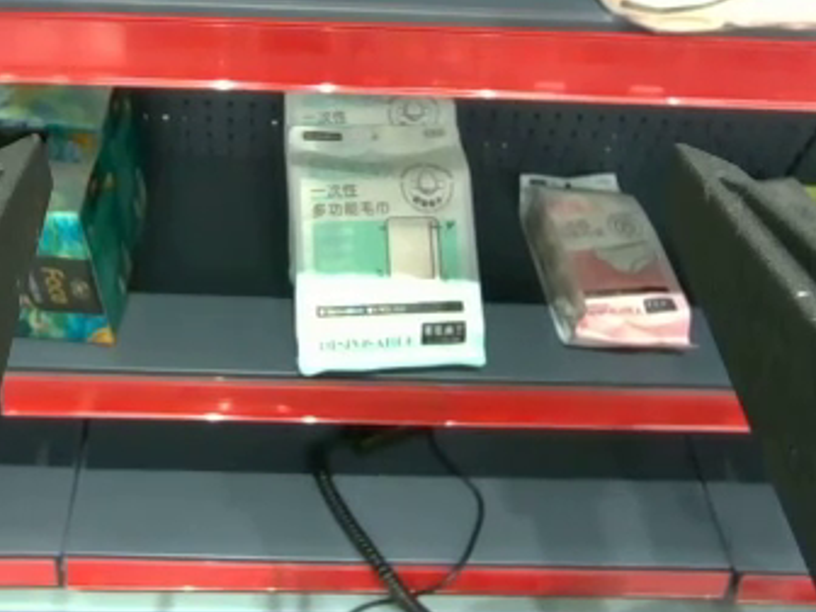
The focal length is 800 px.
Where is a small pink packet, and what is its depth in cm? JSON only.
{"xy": [608, 261], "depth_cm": 77.2}
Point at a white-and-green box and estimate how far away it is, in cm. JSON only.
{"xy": [380, 229], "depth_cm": 72.1}
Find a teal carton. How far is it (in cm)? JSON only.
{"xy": [88, 217], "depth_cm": 61.7}
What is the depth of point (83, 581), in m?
0.931
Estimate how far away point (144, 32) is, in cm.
42.6
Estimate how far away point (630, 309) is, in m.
0.741
